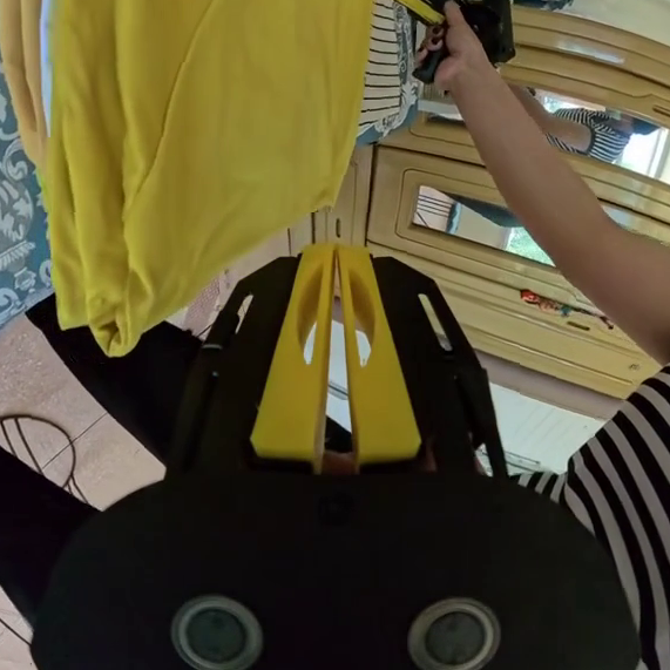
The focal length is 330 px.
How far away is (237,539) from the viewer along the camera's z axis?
0.051 meters

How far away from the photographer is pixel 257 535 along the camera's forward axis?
52mm

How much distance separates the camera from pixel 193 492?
0.186ft

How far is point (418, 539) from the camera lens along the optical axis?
52mm

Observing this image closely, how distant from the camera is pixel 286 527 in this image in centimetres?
5.3
